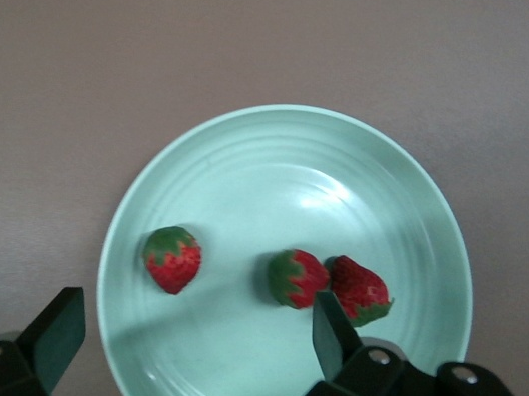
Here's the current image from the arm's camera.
object width the small red strawberry seen at [172, 251]: 1.2 inches
the small red strawberry seen at [172, 251] or the plate in front: The small red strawberry
